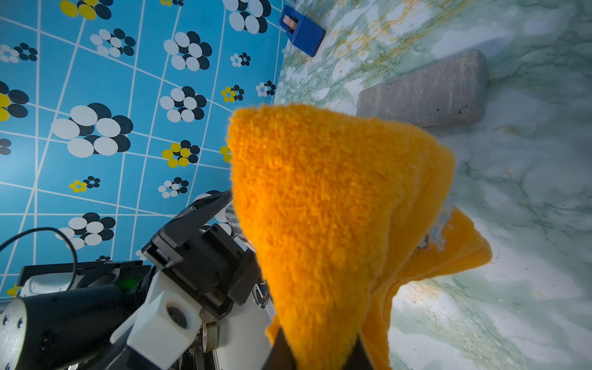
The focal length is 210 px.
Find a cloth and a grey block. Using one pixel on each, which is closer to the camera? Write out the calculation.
Cloth: pixel (342, 182), depth ≈ 5.9 cm
Grey block: pixel (438, 95), depth ≈ 23.7 cm
Comparison: 5.9 < 23.7
Answer: cloth
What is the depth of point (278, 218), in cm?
6.1
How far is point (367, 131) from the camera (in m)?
0.063
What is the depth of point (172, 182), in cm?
66.9
